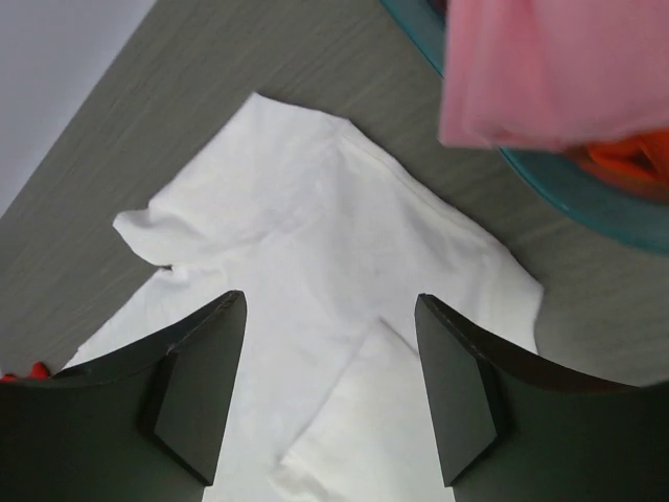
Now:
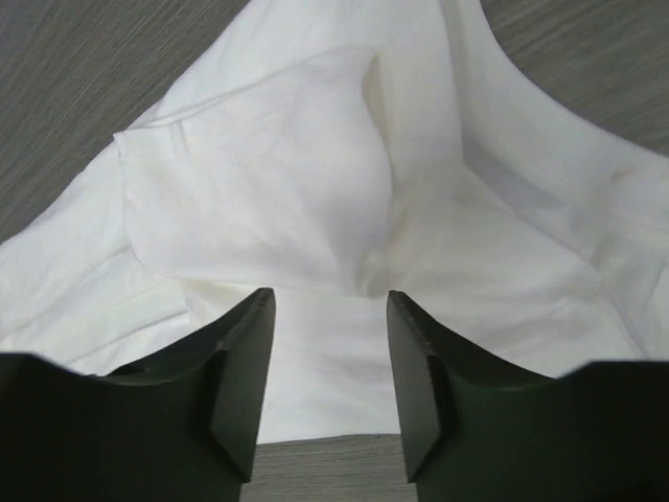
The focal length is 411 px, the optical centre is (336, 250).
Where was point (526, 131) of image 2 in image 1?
hidden
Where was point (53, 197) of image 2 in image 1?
hidden
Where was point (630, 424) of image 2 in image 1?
on the gripper
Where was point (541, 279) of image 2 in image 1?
out of view
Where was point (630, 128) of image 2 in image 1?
out of view
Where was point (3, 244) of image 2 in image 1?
hidden
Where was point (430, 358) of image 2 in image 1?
on the gripper
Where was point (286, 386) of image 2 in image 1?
out of view
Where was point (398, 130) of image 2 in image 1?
hidden
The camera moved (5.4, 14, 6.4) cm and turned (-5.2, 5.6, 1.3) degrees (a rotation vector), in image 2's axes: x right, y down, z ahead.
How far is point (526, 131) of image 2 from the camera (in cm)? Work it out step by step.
Same point in image 1: hidden, so can't triangulate
Depth by eye ≈ 16.5 cm
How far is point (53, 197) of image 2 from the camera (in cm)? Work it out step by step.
Same point in image 1: hidden, so can't triangulate
Depth by eye ≈ 33.6 cm
